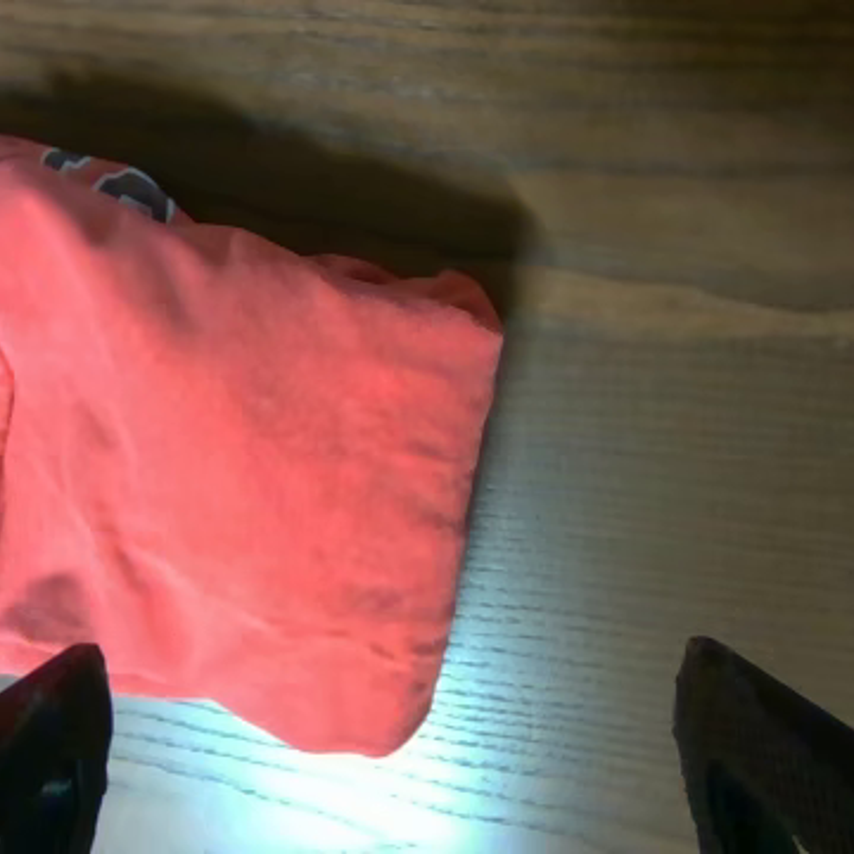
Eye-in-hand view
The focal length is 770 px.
The off-center distance of the red cloth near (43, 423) from the gripper centerline is 0.09 metres to the left.
Along the tool axis, the red cloth sits beyond the tool tip by 0.11 metres.
